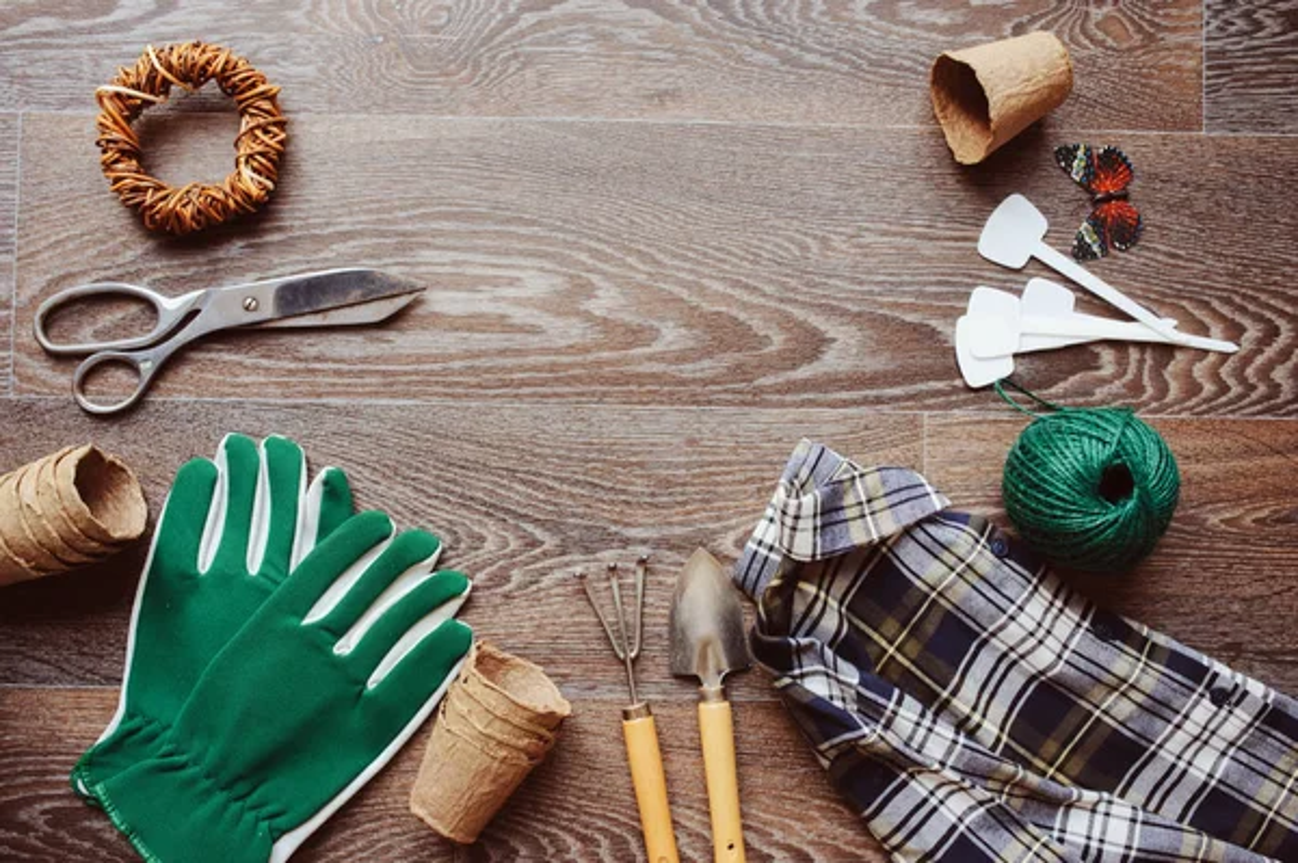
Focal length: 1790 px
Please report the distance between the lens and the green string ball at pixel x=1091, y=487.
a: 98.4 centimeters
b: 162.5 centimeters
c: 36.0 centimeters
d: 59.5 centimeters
a
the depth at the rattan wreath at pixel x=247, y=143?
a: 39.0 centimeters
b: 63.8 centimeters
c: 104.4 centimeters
c
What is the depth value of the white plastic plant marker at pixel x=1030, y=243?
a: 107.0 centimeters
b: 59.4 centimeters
a
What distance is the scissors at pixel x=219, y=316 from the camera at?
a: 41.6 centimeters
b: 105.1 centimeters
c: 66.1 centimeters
b
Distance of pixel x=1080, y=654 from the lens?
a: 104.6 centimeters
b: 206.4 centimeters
a
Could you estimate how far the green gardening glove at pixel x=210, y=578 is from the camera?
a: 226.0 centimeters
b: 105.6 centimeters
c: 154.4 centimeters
b
